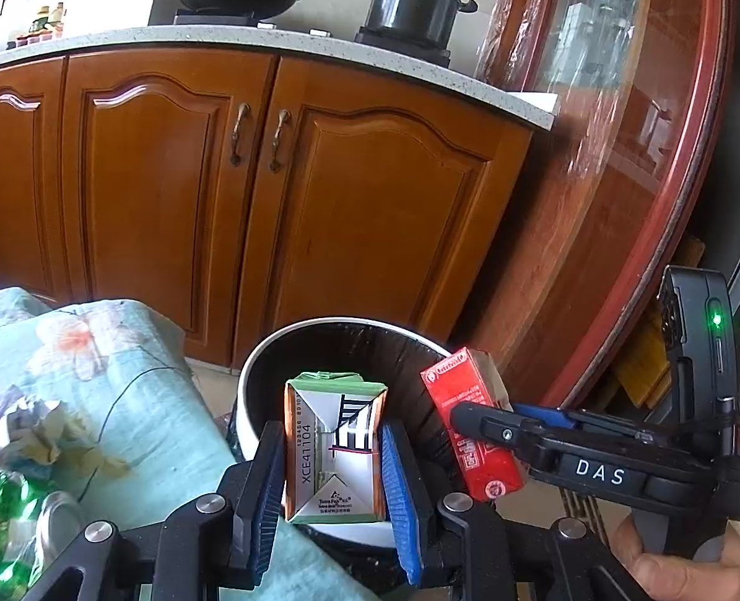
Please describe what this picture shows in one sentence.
Two handheld grippers hold drink cartons over a lined waste bin in a kitchen with brown wooden cupboards, beside a table covered with a floral cloth.
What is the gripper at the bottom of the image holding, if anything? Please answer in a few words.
A green and white drink carton
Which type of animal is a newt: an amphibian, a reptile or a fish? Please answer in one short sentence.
A newt is an amphibian.
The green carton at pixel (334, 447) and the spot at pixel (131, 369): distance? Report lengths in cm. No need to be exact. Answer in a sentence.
Taking depth into account, the green carton at pixel (334, 447) and the spot at pixel (131, 369) are 22 centimetres apart.
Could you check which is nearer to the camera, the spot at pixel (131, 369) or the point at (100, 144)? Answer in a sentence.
The spot at pixel (131, 369) and the point at (100, 144) differ in depth, and the closer of them is the spot at pixel (131, 369).
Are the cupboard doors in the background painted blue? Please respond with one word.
No
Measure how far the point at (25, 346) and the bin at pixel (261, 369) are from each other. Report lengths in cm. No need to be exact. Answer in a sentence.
Measured point to point, the point at (25, 346) and the bin at pixel (261, 369) are 21 centimetres apart.
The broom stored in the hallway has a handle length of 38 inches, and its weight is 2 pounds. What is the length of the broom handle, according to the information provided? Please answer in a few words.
38 inches
